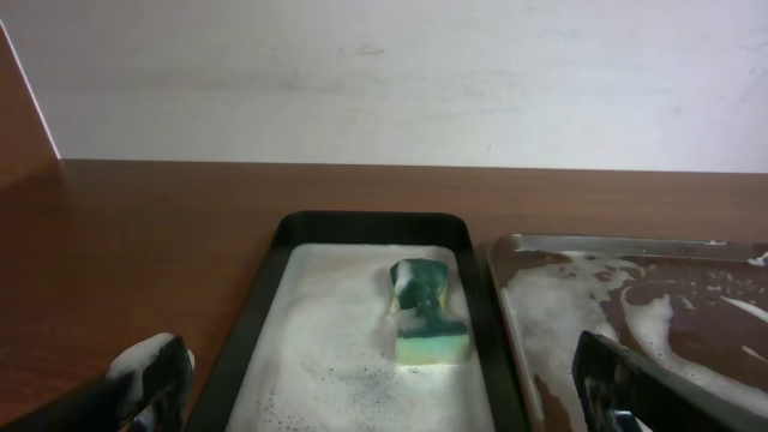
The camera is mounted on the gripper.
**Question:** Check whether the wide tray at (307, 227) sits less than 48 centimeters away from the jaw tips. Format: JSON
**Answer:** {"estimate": true}

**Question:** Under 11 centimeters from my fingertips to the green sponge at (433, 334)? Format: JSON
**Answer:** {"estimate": false}

